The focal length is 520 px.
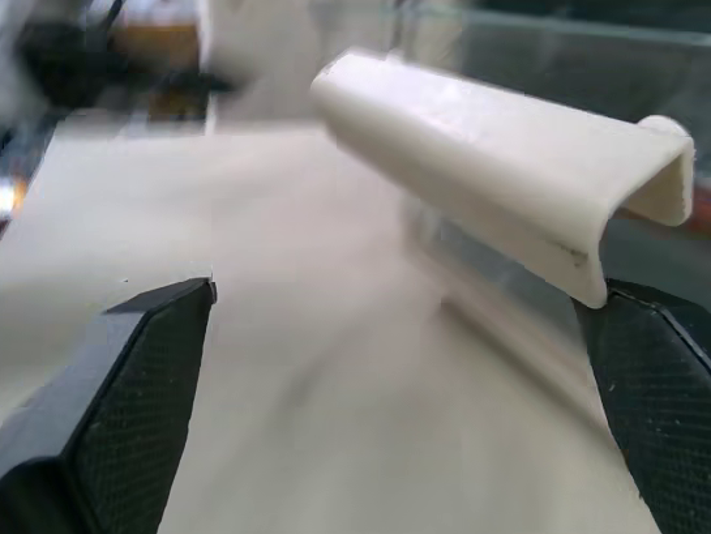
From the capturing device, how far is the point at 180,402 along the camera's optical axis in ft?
0.275

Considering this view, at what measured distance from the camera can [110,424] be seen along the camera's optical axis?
63 mm

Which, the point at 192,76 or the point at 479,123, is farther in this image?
the point at 192,76

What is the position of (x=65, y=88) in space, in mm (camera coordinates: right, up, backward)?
(-145, 90, -258)

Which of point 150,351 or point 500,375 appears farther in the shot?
point 500,375

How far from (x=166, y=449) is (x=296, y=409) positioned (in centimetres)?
16.9

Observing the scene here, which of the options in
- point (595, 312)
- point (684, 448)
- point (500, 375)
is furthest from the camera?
point (500, 375)

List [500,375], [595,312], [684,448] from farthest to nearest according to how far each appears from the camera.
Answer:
[500,375] → [595,312] → [684,448]

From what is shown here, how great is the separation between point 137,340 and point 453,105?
81mm

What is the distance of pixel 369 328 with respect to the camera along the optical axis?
0.306 m

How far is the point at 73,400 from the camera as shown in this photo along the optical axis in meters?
0.062

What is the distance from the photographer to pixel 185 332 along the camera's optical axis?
8.9cm

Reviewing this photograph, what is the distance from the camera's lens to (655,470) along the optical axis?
0.236ft

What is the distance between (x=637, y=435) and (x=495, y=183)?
0.156 feet

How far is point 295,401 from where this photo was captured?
248 millimetres

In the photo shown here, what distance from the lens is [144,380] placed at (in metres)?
0.071

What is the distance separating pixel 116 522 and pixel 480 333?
0.254 meters

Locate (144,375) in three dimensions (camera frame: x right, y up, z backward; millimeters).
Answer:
(-29, -15, -71)

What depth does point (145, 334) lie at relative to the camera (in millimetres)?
73

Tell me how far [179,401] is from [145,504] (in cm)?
1.7

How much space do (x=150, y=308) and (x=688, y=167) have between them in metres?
0.090

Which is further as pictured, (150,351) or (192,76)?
(192,76)

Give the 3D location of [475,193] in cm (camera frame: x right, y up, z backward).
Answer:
(2.3, 1.4, -9.9)
